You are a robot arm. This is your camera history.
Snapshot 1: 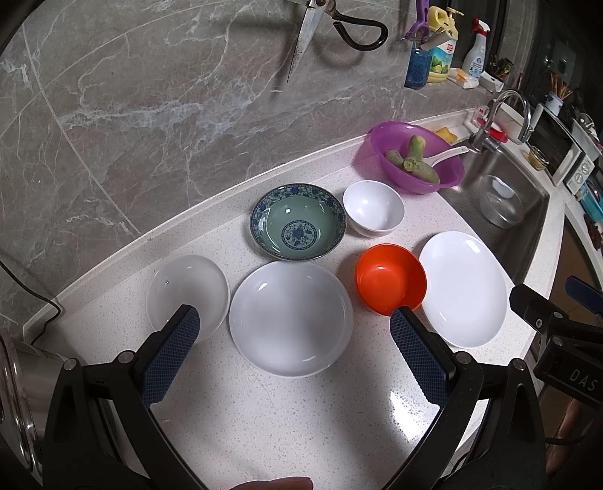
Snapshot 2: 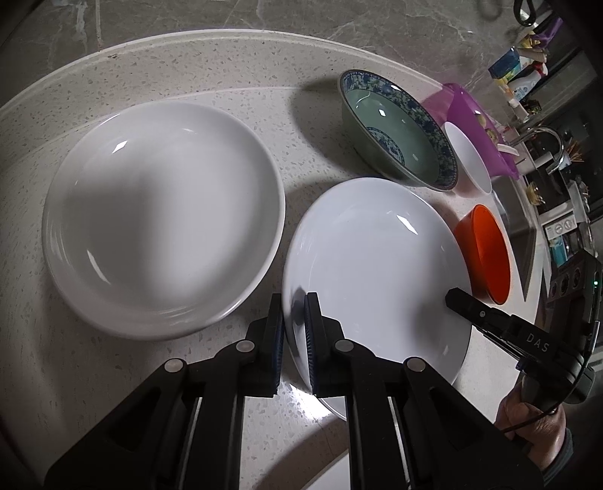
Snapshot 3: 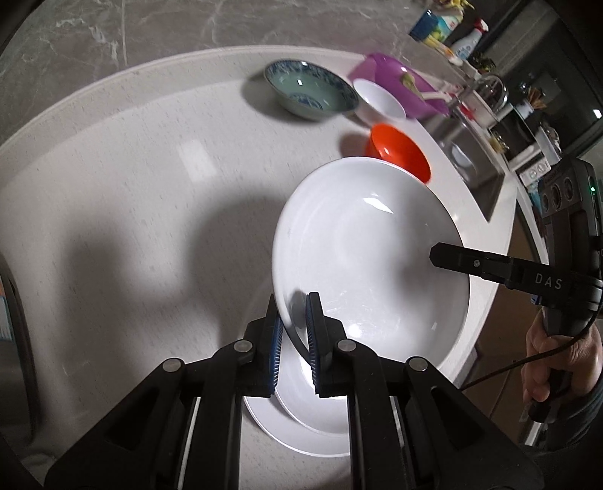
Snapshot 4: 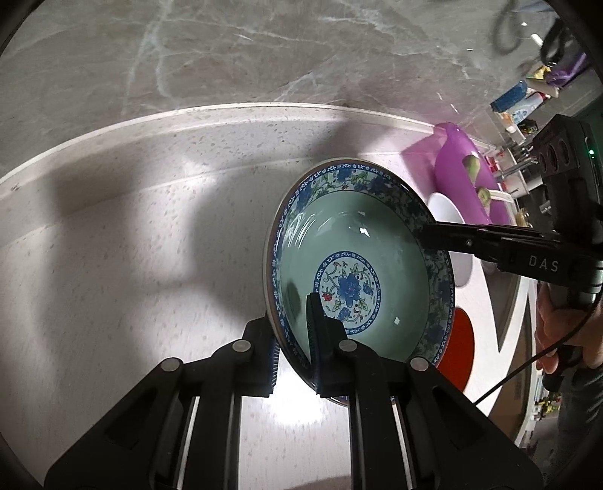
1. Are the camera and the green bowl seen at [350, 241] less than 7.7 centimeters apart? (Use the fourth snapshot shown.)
No
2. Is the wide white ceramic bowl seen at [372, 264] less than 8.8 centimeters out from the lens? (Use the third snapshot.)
No
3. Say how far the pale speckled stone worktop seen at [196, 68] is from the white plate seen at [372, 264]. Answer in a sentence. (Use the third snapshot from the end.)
The pale speckled stone worktop seen at [196, 68] and the white plate seen at [372, 264] are 21.8 centimeters apart.
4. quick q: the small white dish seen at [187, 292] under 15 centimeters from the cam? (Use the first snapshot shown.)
No
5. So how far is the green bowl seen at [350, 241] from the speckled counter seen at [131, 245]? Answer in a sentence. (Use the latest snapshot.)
The straight-line distance between the green bowl seen at [350, 241] and the speckled counter seen at [131, 245] is 16.1 centimeters.
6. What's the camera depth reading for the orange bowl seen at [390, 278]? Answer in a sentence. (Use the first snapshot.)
The z-distance from the camera to the orange bowl seen at [390, 278] is 36.2 centimeters.
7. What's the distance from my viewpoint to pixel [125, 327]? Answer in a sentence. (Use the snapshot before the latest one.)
The camera depth at pixel [125, 327] is 16.4 centimeters.
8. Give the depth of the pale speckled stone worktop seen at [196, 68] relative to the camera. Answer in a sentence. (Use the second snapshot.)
Along the camera's viewing axis, the pale speckled stone worktop seen at [196, 68] is 14.2 centimeters out.
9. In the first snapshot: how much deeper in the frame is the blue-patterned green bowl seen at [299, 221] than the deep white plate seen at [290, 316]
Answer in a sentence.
Taking the deep white plate seen at [290, 316] as the reference, the blue-patterned green bowl seen at [299, 221] is farther away by 7.8 centimeters.
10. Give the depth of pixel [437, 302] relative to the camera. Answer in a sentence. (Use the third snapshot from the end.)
Judging by eye, pixel [437, 302] is 16.7 centimeters from the camera.
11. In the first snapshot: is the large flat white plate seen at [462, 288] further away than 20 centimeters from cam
Yes
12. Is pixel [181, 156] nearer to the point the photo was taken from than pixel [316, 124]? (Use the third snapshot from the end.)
Yes
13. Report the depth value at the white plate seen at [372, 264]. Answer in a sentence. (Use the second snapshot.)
The z-distance from the camera to the white plate seen at [372, 264] is 16.4 centimeters.
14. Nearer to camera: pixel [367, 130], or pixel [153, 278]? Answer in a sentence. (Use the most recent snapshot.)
Of pixel [367, 130] and pixel [153, 278], nearest the camera position is pixel [153, 278].
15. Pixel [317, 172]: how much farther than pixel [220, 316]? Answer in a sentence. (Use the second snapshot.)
Relative to pixel [220, 316], pixel [317, 172] is further back by 8.7 centimeters.
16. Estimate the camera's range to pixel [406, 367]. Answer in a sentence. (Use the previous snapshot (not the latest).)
Relative to the camera, pixel [406, 367] sits at a depth of 6.2 centimeters.
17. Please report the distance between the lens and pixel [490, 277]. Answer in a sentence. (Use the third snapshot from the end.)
The depth of pixel [490, 277] is 21.9 centimeters.
